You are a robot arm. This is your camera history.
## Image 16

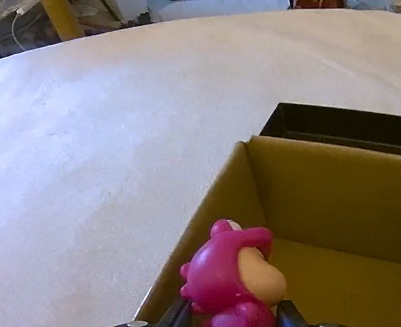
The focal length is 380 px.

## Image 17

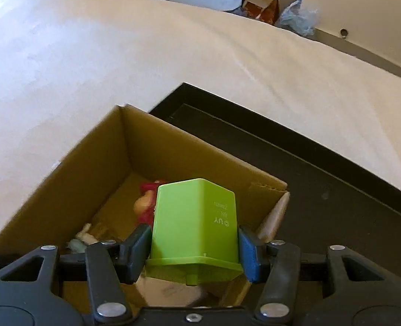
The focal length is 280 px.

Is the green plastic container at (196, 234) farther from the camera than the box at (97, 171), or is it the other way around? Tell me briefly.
It would be the box.
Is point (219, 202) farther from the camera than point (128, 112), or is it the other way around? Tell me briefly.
Point (128, 112) sits farther back.
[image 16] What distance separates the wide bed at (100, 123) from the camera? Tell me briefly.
0.481 m.
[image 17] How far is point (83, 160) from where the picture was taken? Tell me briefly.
Roughly 0.204 m from the viewpoint.
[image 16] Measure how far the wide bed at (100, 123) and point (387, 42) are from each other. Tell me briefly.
It's about 0.379 m.
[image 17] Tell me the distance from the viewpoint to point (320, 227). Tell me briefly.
Looks like 0.269 m.
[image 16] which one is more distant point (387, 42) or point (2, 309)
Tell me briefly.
Point (387, 42) is further away.
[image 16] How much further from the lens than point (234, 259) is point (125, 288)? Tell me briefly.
Point (125, 288) is farther by 0.163 m.
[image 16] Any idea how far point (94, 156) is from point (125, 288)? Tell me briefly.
My estimate is 0.189 m.
